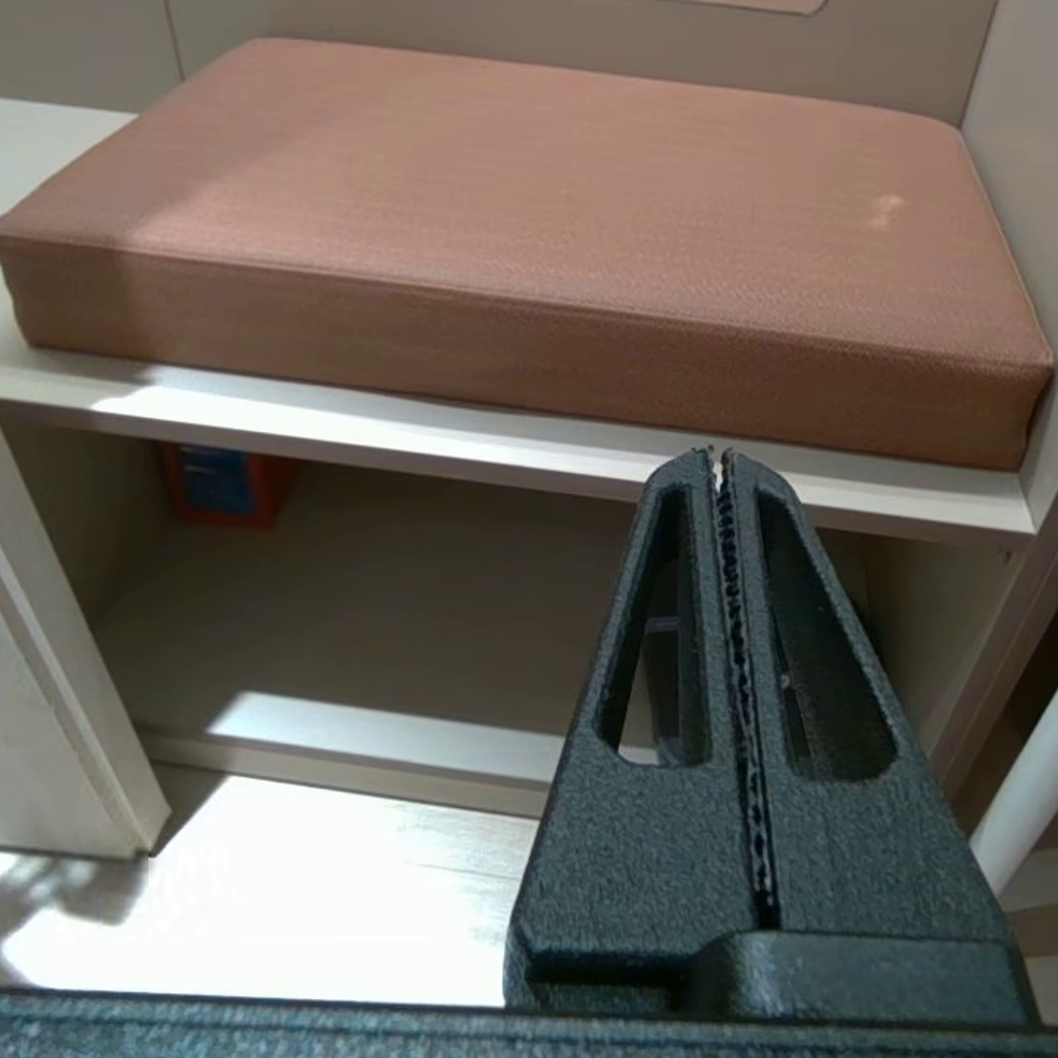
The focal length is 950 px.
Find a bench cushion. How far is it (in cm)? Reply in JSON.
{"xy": [406, 222], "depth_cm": 63.5}
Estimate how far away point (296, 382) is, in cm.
64.8
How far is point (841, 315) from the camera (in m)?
0.593
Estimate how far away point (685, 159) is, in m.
0.753
